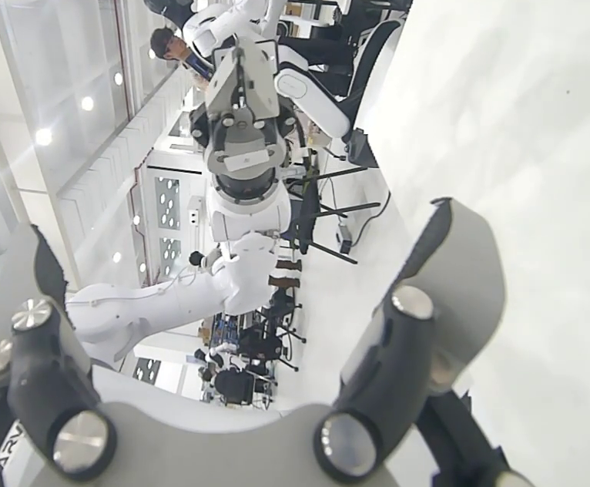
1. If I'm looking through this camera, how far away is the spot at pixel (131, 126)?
433.6 centimetres
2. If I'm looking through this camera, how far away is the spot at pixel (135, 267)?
509.1 centimetres
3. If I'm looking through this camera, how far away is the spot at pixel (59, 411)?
6.2 centimetres
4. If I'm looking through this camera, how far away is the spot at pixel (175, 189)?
496.3 centimetres
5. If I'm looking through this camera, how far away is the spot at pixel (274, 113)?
23.3 centimetres
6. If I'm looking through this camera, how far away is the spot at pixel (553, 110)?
23.8 centimetres
